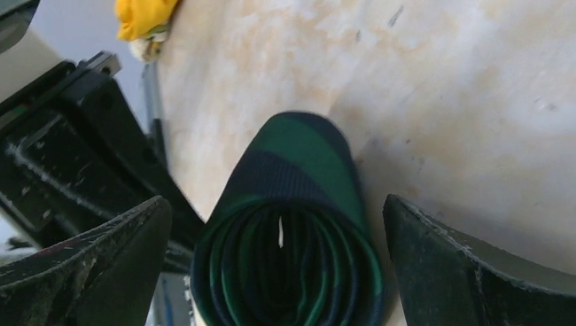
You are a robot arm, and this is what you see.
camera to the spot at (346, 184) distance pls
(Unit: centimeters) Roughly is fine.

Roughly 15 centimeters

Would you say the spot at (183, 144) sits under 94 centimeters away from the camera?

Yes

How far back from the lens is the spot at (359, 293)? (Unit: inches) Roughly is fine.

Roughly 6 inches

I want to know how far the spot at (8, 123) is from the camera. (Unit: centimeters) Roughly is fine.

Roughly 14 centimeters

